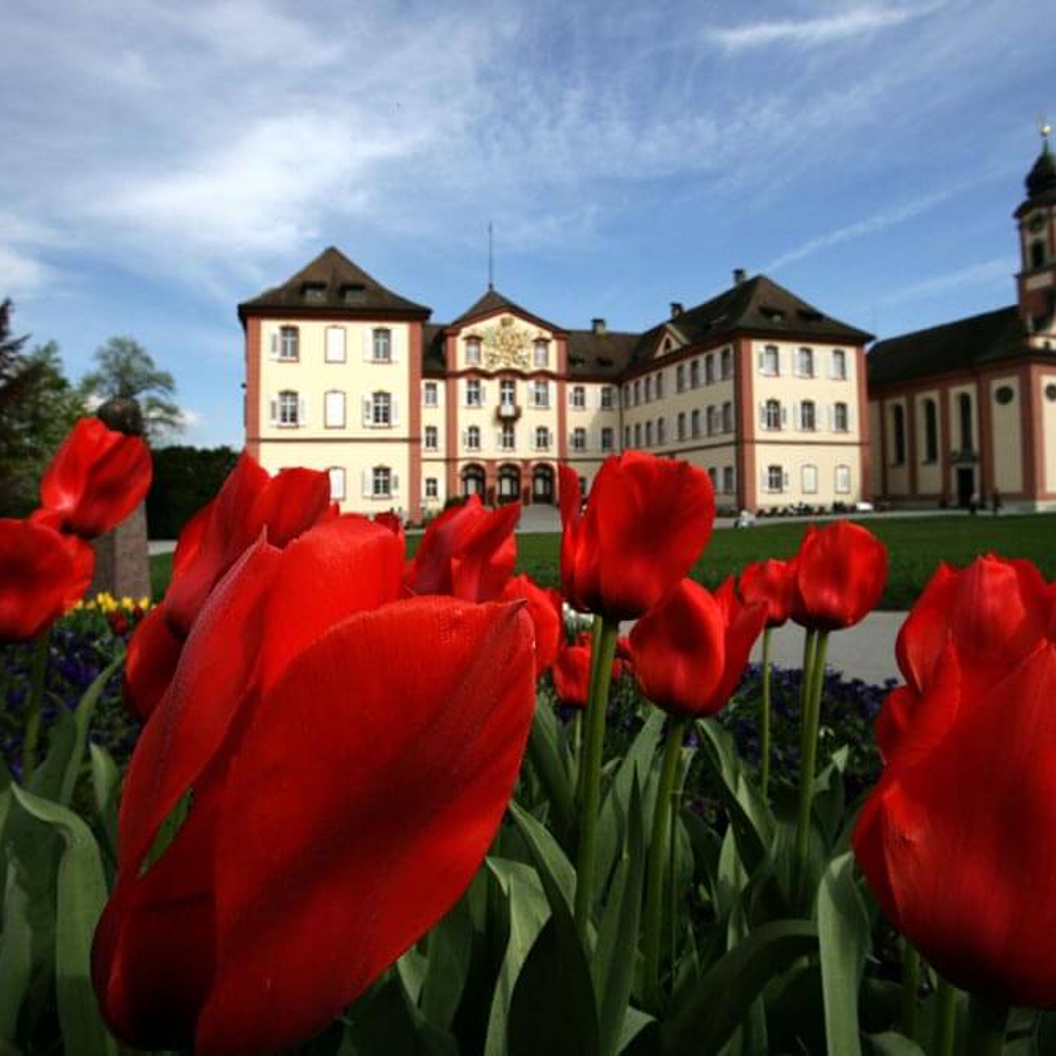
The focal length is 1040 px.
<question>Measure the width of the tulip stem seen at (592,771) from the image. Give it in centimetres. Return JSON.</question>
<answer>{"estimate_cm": 0.9}</answer>
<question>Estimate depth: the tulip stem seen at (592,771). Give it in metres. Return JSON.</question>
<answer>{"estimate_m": 0.482}</answer>
